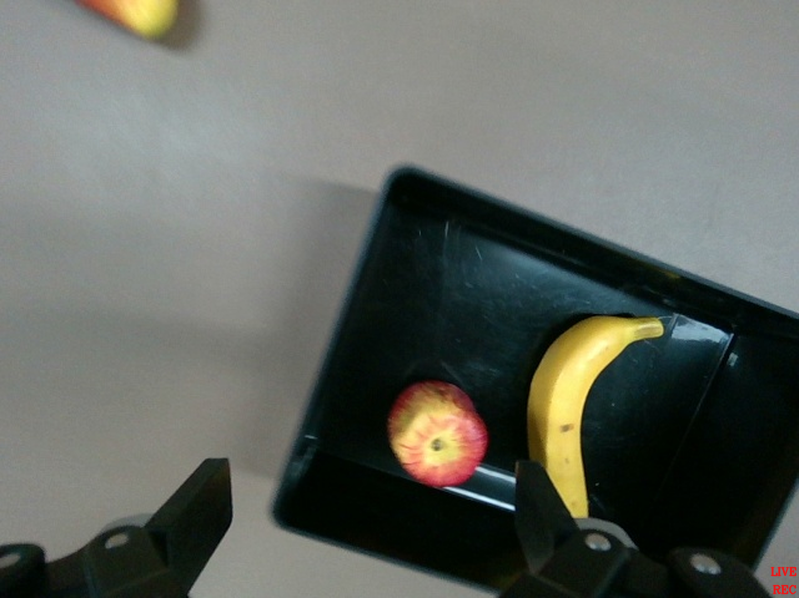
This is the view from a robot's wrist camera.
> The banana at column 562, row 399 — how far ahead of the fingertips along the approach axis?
197 mm
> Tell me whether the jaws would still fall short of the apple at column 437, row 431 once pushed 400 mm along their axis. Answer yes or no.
no
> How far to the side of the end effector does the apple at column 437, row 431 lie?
right by 34 mm
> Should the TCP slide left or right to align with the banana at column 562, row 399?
right
